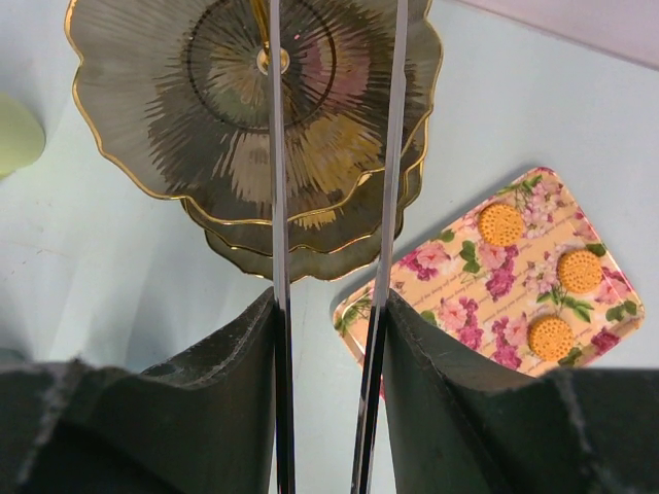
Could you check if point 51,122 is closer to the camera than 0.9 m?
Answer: Yes
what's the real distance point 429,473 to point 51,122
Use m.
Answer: 0.503
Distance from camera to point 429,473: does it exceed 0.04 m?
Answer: Yes
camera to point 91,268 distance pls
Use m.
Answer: 0.427
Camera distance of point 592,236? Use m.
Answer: 0.440
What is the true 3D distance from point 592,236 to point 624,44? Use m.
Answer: 0.218
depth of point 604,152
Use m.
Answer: 0.450
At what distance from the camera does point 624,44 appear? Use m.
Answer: 0.445
